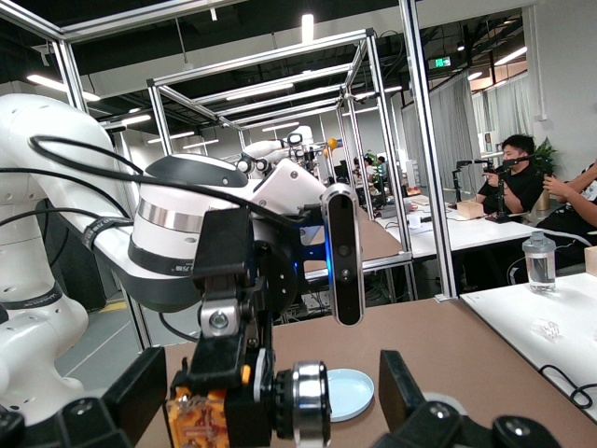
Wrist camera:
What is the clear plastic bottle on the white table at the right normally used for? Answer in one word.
Drinking
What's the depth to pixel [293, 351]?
It's 114.7 centimetres away.
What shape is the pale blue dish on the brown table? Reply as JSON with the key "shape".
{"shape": "round"}
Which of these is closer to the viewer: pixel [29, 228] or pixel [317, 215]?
Pixel [317, 215] is closer.
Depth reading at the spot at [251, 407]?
Around 18.8 centimetres.
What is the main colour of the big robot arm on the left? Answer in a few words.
Mostly white
